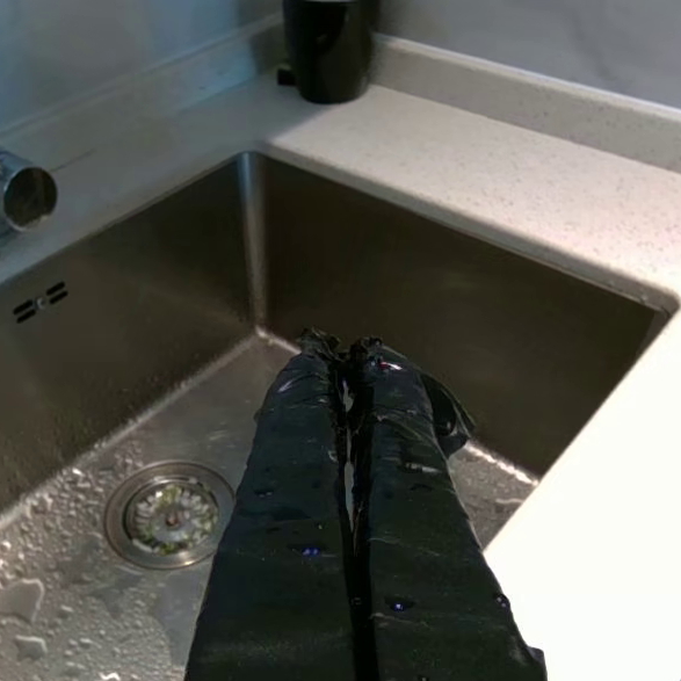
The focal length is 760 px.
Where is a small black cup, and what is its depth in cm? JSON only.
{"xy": [339, 85], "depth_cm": 71.5}
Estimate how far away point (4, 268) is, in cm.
58.5
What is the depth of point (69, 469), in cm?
71.8
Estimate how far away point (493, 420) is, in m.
0.683
